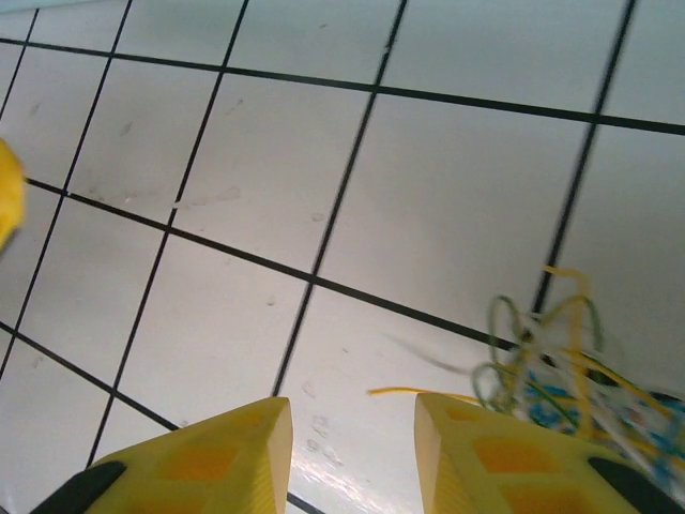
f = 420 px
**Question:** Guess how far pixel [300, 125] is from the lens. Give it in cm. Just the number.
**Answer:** 22.4

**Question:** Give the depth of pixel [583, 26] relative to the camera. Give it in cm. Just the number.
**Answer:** 17.9

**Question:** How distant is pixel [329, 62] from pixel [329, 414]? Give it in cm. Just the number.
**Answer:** 17.8

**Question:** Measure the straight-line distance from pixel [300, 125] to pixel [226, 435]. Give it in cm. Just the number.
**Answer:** 18.3

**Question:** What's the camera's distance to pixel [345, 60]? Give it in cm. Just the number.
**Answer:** 21.9

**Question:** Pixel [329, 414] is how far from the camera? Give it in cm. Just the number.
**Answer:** 19.5

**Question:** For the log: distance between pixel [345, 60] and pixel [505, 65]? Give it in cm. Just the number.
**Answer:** 8.0

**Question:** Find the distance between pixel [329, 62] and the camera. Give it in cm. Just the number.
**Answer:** 22.3

